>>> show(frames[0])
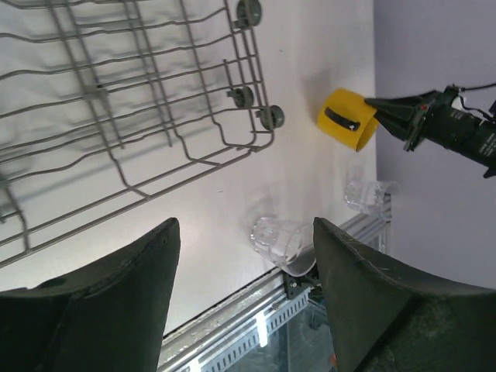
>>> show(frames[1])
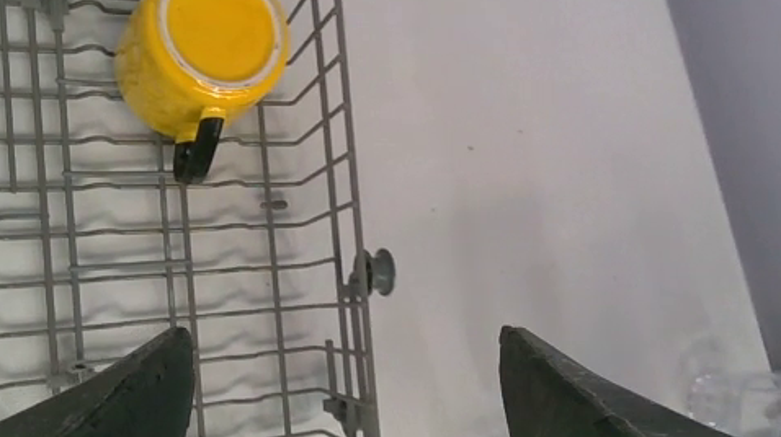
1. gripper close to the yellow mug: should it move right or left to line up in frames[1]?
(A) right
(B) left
(B) left
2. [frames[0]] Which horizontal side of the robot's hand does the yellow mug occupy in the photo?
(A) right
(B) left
(A) right
